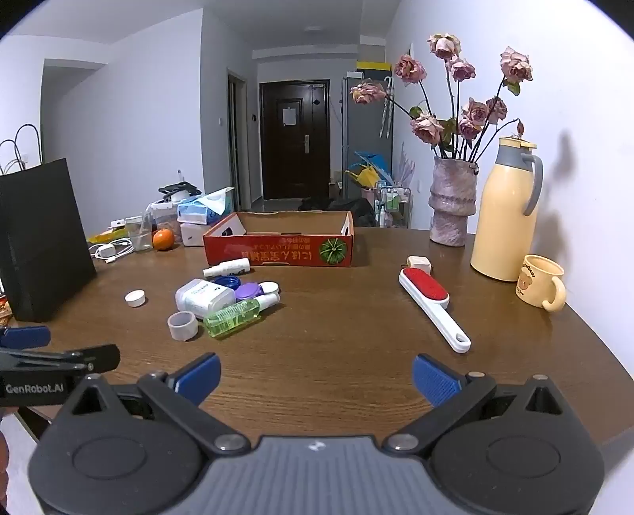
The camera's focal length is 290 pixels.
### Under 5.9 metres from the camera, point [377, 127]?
yes

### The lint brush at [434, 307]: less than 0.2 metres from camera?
no

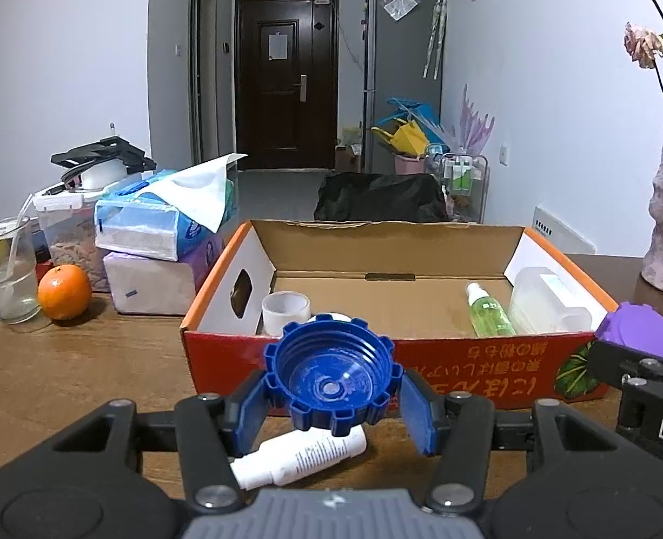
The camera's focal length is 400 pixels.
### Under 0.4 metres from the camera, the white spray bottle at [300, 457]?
yes

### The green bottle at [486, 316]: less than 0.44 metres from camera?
yes

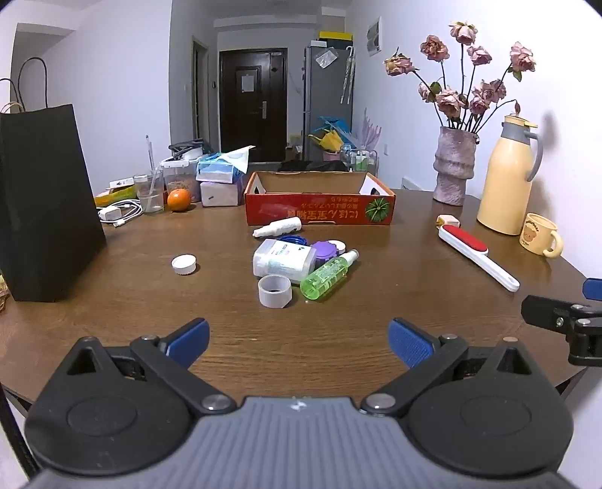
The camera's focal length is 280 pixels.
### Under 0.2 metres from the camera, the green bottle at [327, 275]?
no

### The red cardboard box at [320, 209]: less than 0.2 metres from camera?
no

